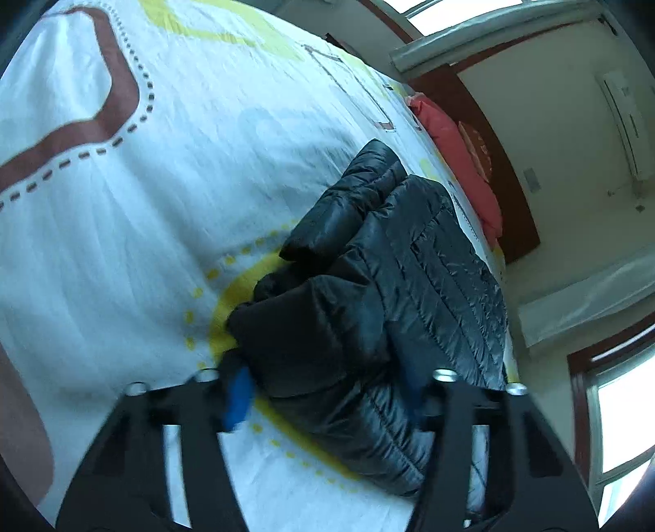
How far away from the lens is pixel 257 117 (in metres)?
0.17

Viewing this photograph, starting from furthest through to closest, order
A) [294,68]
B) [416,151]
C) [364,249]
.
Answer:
[416,151]
[294,68]
[364,249]

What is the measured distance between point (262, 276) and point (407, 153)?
1.576ft

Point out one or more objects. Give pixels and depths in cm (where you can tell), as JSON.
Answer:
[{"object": "white wall-mounted air conditioner", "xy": [626, 123]}, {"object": "black quilted puffer jacket", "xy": [389, 266]}, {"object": "red pillow", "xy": [463, 164], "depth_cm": 108.1}, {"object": "dark brown wooden headboard", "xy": [512, 197], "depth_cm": 137.4}]

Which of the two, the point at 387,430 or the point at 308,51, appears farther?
the point at 308,51

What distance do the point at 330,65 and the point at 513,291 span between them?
1.69 metres

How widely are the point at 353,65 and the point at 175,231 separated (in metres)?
0.70

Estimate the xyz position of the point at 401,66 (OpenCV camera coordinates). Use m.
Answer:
(0.495, -1.323, 1.225)

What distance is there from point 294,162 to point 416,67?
5.783ft

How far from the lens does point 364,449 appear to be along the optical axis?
0.315 ft

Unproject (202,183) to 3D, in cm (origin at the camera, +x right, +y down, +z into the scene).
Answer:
(-6.6, -4.3, 11.6)

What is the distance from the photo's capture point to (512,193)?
1.36m

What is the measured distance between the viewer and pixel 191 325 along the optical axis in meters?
0.09

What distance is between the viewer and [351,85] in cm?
40.2

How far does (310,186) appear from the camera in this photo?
183 millimetres

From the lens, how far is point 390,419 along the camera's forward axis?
9.9cm

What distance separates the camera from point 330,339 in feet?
0.30
